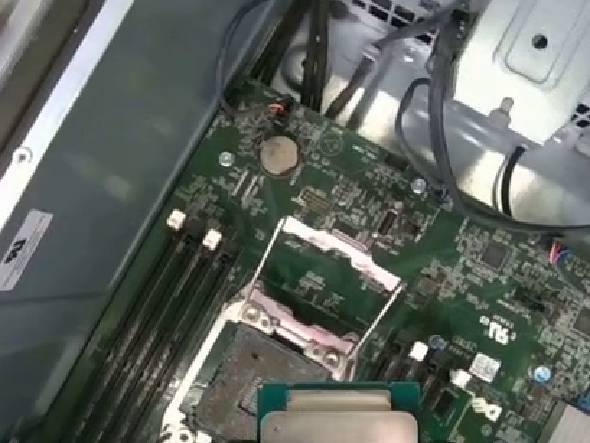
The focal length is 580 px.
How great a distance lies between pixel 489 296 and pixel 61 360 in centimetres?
21.9

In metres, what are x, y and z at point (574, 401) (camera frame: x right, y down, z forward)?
(0.143, 0.092, 0.284)

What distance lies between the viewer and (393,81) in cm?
31.8

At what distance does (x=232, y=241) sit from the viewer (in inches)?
11.04

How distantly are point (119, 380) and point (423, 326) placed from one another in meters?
0.158

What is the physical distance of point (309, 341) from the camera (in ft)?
0.933

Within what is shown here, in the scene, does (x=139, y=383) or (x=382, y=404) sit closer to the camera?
(x=382, y=404)

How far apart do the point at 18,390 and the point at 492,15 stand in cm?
25.5

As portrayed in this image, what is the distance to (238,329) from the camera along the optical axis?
29.0cm

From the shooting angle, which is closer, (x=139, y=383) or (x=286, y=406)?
(x=286, y=406)

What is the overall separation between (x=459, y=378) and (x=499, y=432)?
0.148 ft

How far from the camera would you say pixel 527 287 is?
0.291 m

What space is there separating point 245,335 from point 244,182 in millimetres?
79

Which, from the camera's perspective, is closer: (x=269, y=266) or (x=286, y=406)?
(x=286, y=406)

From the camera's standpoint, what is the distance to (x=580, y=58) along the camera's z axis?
218 mm

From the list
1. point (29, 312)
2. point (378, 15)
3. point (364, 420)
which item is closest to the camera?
point (364, 420)

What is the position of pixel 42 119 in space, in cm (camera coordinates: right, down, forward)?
(-6.7, -2.7, 15.4)

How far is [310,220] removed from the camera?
29.8 centimetres

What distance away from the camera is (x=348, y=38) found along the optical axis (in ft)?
1.067

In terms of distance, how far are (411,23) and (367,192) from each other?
0.090m

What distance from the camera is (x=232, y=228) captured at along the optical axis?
299 mm

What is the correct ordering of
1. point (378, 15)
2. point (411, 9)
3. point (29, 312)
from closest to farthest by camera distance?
point (29, 312), point (411, 9), point (378, 15)

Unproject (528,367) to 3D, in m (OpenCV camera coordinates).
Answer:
(0.120, 0.075, 0.287)
